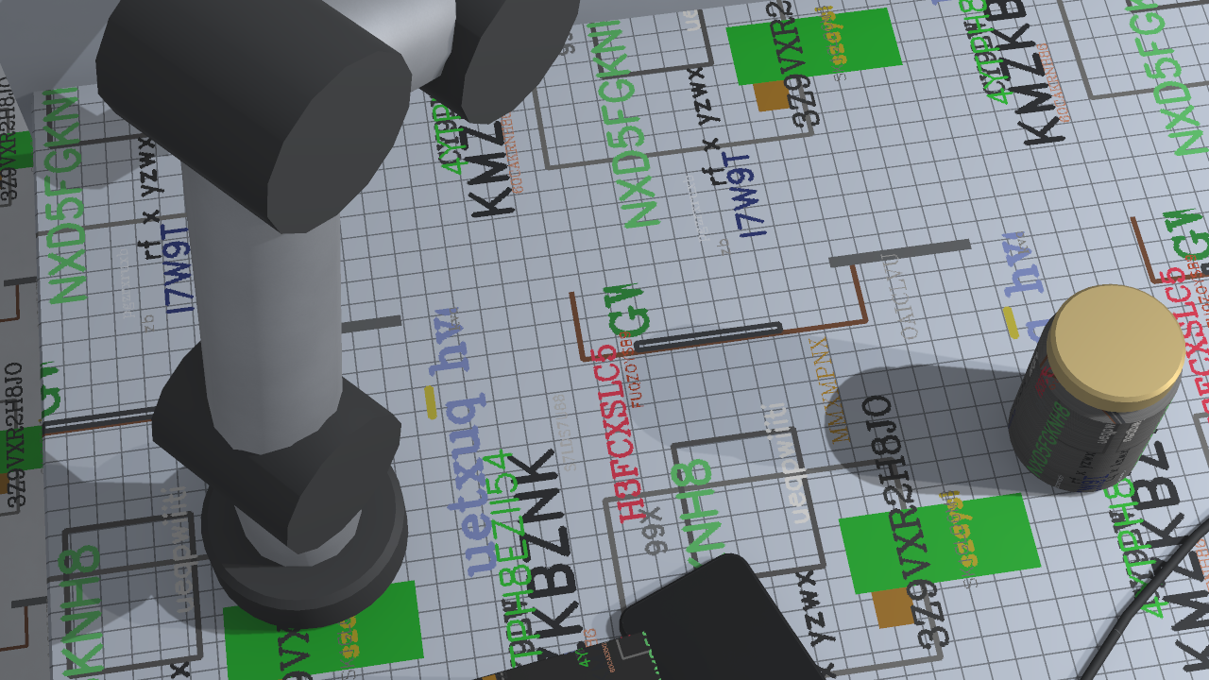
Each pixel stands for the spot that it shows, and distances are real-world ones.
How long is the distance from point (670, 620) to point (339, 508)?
0.193m

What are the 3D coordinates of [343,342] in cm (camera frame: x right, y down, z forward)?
(-14.6, 0.1, 115.2)

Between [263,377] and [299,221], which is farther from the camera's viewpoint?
[263,377]

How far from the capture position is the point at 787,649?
3.478 ft

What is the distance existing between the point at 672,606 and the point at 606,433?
0.358 ft

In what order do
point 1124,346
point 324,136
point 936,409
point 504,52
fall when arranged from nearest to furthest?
1. point 324,136
2. point 504,52
3. point 1124,346
4. point 936,409

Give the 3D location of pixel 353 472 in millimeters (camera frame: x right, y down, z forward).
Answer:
(-118, 62, 969)

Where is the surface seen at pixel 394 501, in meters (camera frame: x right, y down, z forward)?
(-0.109, 0.084, 1.068)

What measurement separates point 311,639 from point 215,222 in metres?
0.333

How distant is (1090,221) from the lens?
46.97 inches

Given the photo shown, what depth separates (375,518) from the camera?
1064 mm

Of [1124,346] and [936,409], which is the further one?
[936,409]

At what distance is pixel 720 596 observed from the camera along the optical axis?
1.074 metres

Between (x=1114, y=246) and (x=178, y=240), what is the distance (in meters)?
0.538

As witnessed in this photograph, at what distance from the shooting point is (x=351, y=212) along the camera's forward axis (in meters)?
1.193

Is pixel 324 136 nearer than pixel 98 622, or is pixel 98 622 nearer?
pixel 324 136

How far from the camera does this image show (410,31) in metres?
0.810

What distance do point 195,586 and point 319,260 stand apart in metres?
0.309

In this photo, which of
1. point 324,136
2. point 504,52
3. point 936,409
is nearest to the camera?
point 324,136

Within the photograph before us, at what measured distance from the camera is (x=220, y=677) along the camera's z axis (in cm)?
105.9

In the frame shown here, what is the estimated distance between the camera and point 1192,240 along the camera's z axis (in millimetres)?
1188

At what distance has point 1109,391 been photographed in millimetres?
1017

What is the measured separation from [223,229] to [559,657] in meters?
0.296
